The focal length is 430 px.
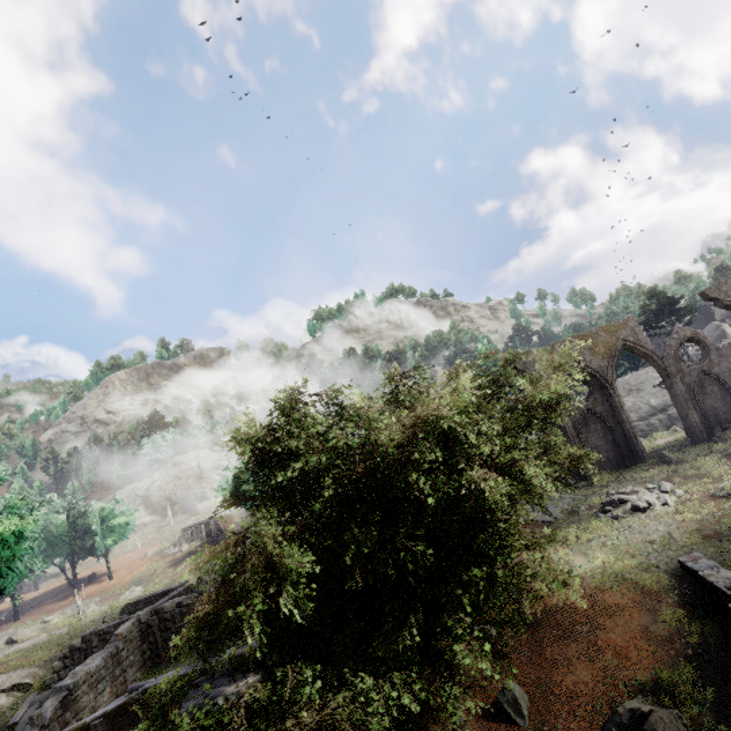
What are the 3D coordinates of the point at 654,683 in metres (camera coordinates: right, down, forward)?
(7.69, 8.44, 10.98)

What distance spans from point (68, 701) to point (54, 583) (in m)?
62.2

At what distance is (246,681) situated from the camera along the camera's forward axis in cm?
709

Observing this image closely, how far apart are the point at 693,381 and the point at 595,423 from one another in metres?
7.17

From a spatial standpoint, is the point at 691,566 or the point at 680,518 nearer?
the point at 691,566

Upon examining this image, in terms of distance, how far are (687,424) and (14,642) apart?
56.3 m

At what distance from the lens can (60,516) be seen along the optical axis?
54550 millimetres

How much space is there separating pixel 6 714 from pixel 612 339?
39.2m

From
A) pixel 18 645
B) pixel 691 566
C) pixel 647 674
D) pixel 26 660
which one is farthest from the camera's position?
pixel 18 645

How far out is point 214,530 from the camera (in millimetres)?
57420

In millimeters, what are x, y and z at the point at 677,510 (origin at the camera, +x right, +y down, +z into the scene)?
(14773, 6855, 19499)

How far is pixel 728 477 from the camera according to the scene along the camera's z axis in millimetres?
20651

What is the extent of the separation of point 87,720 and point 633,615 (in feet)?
54.2

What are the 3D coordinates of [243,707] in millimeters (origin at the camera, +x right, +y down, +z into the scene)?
(-1750, 4990, 6411)

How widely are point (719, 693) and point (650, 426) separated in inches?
1364

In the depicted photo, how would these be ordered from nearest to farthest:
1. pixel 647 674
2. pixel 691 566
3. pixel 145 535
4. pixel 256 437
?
pixel 256 437 < pixel 647 674 < pixel 691 566 < pixel 145 535

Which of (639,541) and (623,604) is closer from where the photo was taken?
(623,604)

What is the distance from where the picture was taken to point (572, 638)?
13.8 m

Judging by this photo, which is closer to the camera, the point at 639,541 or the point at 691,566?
the point at 691,566

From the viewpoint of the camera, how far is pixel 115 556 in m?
69.0

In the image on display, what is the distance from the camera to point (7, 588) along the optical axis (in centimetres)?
2794

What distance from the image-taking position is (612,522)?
20.7 m

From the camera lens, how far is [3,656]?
3124cm
